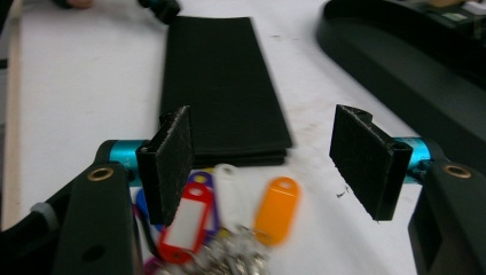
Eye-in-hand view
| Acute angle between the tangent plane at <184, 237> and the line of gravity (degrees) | 83 |
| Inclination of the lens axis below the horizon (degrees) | 50 |
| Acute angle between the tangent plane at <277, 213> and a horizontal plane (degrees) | 2 |
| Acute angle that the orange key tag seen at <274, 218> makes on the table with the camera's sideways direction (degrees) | 69 |
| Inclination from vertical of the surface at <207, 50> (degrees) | 88 |
